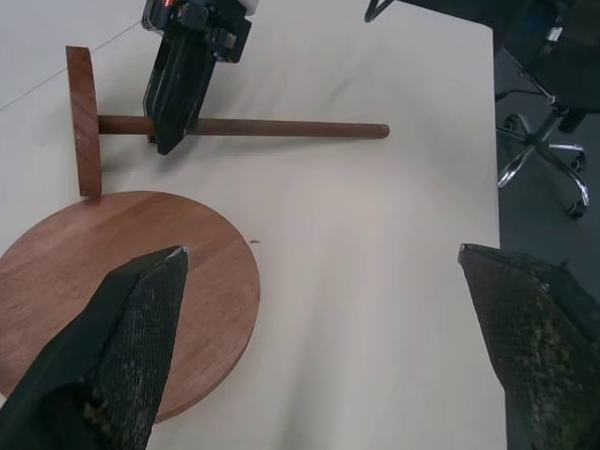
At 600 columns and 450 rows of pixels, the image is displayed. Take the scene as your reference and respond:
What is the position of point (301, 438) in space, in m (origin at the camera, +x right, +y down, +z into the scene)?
(0.001, 0.102, 0.188)

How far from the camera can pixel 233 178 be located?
0.944ft

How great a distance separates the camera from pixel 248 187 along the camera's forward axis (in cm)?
28.5

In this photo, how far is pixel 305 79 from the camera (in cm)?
39.1

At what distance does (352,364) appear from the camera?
0.707 ft

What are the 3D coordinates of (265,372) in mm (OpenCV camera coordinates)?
(-18, 76, 205)

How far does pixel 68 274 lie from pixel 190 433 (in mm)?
105

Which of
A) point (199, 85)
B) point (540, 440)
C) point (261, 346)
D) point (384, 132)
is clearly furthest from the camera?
point (384, 132)

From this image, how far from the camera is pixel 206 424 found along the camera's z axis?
0.185 m

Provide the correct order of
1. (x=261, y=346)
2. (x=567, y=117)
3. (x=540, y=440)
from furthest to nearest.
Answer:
(x=567, y=117), (x=261, y=346), (x=540, y=440)

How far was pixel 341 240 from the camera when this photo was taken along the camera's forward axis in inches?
10.58

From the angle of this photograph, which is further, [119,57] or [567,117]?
[567,117]

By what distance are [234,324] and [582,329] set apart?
169 millimetres

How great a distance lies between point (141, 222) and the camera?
240mm

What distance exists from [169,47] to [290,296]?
17.5cm

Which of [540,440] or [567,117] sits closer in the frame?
[540,440]

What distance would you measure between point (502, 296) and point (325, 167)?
236mm

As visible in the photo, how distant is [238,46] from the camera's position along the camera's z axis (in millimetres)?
264

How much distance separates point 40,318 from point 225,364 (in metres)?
0.094

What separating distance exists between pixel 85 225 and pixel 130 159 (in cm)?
7.1

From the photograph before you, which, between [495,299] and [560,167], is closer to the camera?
[495,299]

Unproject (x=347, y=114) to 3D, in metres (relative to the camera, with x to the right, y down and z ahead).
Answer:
(0.044, -0.101, 0.363)

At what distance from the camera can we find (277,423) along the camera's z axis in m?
0.191
